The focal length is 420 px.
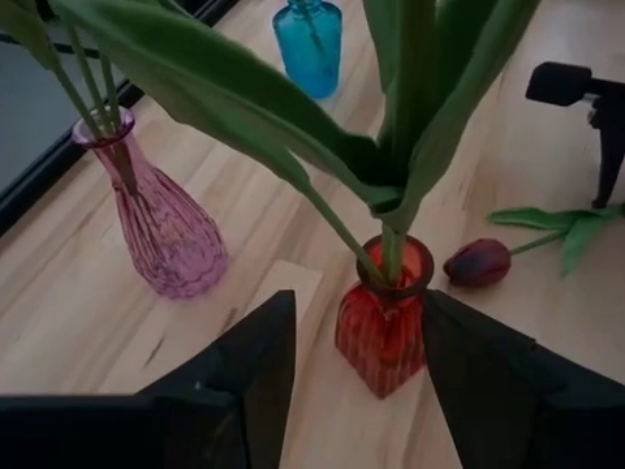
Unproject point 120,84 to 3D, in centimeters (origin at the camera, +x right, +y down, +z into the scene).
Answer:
(-22.3, -17.5, 49.5)

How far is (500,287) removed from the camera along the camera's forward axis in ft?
1.02

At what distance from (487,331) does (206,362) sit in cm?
5.2

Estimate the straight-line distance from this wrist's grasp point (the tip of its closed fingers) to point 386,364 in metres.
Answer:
0.15

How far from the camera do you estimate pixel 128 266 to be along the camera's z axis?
358 millimetres

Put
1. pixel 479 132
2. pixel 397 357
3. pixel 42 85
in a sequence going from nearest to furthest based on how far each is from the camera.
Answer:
pixel 397 357, pixel 479 132, pixel 42 85

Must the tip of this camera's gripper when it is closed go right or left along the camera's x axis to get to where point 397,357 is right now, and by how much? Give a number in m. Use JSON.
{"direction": "right", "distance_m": 0.037}

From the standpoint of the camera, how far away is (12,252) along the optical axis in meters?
0.38

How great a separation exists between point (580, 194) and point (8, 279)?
19.49 inches

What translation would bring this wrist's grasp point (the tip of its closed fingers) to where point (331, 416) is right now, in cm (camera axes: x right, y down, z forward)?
(-0.1, 9.7, 16.1)

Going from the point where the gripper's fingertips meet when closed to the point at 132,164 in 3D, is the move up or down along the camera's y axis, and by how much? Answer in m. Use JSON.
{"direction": "up", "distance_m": 0.062}

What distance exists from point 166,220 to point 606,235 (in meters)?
0.34

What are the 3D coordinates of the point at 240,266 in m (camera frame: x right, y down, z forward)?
(-0.059, 0.026, 0.347)

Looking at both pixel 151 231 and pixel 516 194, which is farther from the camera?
pixel 516 194

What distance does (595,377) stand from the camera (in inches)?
2.47

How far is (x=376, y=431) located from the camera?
0.858 ft

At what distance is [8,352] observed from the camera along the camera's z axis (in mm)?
321

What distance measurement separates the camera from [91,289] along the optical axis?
1.140ft

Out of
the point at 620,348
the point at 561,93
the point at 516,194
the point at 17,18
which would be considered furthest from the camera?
the point at 516,194

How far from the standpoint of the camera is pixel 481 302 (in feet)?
1.00

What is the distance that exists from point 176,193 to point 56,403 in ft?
0.90

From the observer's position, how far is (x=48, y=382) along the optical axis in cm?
30.4

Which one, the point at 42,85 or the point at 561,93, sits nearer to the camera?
the point at 561,93

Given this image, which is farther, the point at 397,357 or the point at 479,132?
the point at 479,132

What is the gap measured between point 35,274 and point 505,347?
0.40m

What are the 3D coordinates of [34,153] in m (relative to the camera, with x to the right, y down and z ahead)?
(-1.181, -0.346, 1.809)

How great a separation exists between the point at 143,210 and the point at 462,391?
0.812 feet
